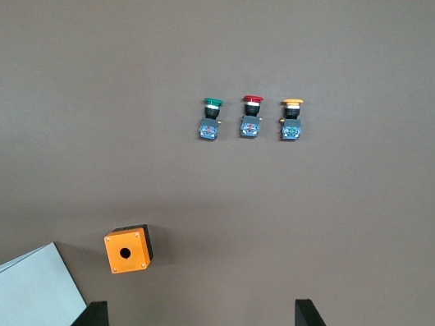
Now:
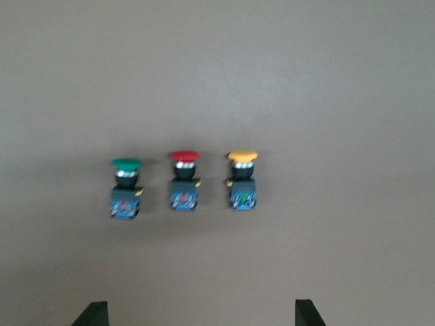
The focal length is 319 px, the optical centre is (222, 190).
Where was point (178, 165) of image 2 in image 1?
[248, 104]
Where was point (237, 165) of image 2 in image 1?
[289, 107]
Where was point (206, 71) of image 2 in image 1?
[272, 43]
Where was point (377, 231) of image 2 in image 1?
[387, 170]
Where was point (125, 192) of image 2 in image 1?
[210, 120]
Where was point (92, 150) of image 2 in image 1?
[190, 92]
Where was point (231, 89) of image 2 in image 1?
[288, 57]
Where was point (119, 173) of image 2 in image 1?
[208, 106]
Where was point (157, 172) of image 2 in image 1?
[232, 110]
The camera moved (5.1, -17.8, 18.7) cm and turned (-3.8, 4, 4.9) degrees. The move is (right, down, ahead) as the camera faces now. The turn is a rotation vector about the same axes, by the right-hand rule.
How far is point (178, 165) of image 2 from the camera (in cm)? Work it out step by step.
Same point in image 1: (248, 104)
Lens distortion: small
With the camera's turn undone = (248, 104) rotated by (3.8, -4, -4.9) degrees = (218, 80)
Shift in y = 80 - 165 = -85 px
Pixels from centre = 80 - 190 = -110 px
Depth = (focal length · move down - pixels from centre · move ahead) / shift = (319 · (-17.8) - (-110) · 18.7) / (-85) = (-5678.2 - (-2057)) / (-85) = -3621.2 / (-85) = 42.6 cm
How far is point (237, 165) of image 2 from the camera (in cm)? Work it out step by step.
Same point in image 1: (289, 107)
Lens distortion: small
With the camera's turn undone = (289, 107) rotated by (3.8, -4, -4.9) degrees = (259, 81)
Shift in y = 81 - 165 = -84 px
Pixels from centre = 81 - 190 = -109 px
Depth = (focal length · move down - pixels from centre · move ahead) / shift = (319 · (-17.8) - (-109) · 18.7) / (-84) = (-5678.2 - (-2038.3)) / (-84) = -3639.9 / (-84) = 43.3 cm
